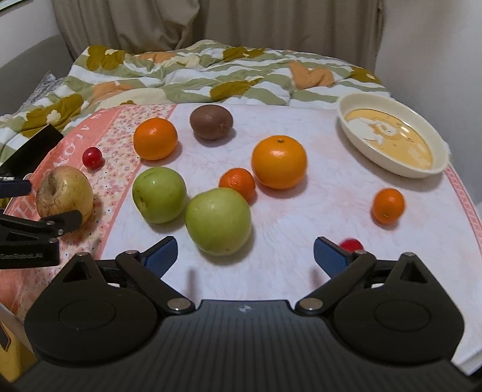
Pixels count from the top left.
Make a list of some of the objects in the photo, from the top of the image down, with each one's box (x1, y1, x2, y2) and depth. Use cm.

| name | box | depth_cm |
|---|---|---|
| beige curtain | [52, 0, 383, 70] | 106.1 |
| striped floral blanket | [0, 40, 389, 163] | 90.1 |
| white oval dish | [337, 93, 449, 178] | 32.3 |
| brown kiwi | [190, 104, 233, 140] | 26.7 |
| orange fruit | [133, 118, 178, 161] | 24.6 |
| orange fruit | [251, 136, 307, 190] | 20.9 |
| red cherry tomato | [82, 147, 104, 170] | 25.0 |
| green apple | [132, 167, 187, 223] | 18.4 |
| orange fruit | [218, 168, 255, 203] | 20.7 |
| orange fruit | [372, 188, 405, 225] | 18.7 |
| green apple | [186, 188, 252, 256] | 16.5 |
| red cherry tomato | [339, 238, 364, 253] | 16.7 |

